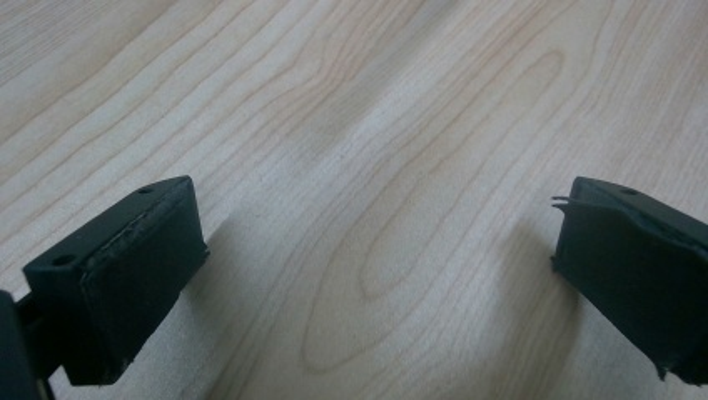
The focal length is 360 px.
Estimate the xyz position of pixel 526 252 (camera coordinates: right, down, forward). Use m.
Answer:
(0.046, 0.014, 0.096)

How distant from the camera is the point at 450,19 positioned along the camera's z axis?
12.6 centimetres

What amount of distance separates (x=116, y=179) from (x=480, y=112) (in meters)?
0.109

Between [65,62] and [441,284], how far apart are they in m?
0.137

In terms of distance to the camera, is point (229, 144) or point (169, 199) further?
point (229, 144)

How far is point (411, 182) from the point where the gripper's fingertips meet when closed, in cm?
1.3

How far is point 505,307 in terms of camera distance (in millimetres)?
91

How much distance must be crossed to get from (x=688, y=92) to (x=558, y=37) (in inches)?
1.73

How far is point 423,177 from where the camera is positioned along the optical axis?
4.10 inches

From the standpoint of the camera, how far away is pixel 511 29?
0.125 meters

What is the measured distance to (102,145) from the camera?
0.107 metres

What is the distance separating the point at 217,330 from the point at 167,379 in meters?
0.015

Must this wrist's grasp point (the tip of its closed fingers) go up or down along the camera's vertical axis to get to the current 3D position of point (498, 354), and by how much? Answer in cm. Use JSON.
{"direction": "down", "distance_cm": 3.5}

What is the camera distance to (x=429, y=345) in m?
0.088

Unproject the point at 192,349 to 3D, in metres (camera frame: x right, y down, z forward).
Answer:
(-0.039, 0.036, 0.087)

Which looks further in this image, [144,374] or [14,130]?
[14,130]

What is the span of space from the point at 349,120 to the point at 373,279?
4.8 cm

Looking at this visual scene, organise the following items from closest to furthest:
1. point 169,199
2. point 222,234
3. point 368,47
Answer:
point 169,199, point 222,234, point 368,47

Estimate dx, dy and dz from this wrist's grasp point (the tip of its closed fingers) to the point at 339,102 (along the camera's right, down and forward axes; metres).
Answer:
(-0.014, -0.032, 0.001)

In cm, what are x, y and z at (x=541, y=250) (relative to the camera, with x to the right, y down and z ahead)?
(5.0, 1.4, 9.7)

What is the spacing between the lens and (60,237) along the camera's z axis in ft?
0.316

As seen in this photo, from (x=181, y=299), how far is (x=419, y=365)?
0.061 metres

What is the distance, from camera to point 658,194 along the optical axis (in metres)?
0.103

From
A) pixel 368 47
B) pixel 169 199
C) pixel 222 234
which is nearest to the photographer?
pixel 169 199

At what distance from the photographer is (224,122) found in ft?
0.360

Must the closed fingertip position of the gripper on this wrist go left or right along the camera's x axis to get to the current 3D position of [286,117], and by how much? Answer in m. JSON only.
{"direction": "left", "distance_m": 0.031}
